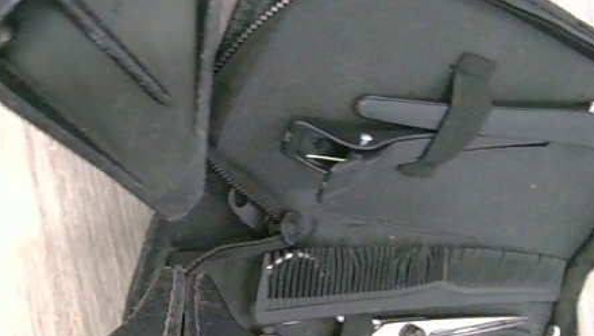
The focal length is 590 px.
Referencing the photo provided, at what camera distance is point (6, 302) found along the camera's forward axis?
0.681 ft

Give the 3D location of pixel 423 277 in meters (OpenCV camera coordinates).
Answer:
(0.053, 0.048, 0.263)

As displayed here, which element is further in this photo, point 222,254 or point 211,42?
point 222,254

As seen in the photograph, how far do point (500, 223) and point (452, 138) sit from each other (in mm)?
75

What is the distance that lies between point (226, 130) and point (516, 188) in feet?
0.47

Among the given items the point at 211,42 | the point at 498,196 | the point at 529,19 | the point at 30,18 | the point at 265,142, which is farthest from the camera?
the point at 498,196

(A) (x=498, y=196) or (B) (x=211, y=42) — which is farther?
(A) (x=498, y=196)

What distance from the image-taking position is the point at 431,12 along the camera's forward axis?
0.678 feet

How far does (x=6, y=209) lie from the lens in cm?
20.9

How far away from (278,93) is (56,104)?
3.28 inches

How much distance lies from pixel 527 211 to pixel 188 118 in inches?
7.44

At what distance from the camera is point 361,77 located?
0.673ft

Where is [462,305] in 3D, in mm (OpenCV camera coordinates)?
(74, 64, 280)

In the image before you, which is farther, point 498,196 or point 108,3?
point 498,196

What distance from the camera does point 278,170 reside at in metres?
0.21

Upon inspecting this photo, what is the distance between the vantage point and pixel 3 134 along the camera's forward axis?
210 mm

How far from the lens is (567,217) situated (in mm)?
295

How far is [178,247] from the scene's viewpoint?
208mm

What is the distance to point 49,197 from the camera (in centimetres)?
21.5

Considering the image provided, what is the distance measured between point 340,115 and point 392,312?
0.323ft

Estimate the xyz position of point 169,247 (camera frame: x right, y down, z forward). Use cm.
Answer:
(-4.7, 2.9, 20.6)

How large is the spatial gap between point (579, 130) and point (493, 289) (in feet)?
0.27

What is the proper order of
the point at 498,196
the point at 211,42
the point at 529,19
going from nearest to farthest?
the point at 211,42 → the point at 529,19 → the point at 498,196
